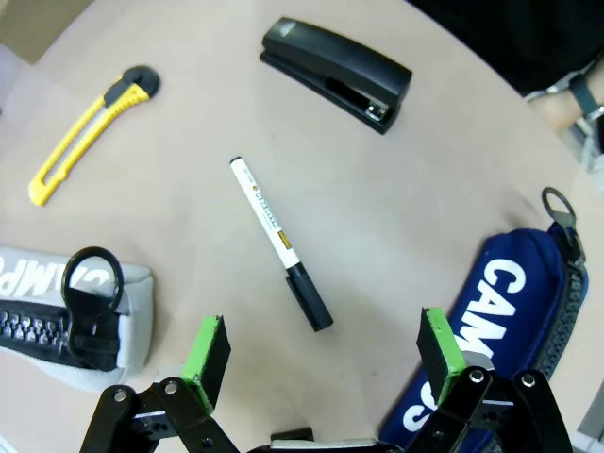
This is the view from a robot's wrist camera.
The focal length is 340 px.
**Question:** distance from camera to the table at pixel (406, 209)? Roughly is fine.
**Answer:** ~259 mm.

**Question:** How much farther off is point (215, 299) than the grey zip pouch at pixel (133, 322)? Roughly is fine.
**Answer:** ~65 mm.

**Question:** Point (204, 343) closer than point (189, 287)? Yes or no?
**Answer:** Yes.

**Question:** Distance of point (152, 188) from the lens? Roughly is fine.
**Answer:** ~238 mm.

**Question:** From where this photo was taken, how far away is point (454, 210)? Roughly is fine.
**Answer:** ~265 mm.

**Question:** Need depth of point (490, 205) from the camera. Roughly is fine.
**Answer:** ~270 mm.

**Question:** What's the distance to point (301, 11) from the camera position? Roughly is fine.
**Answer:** ~268 mm.

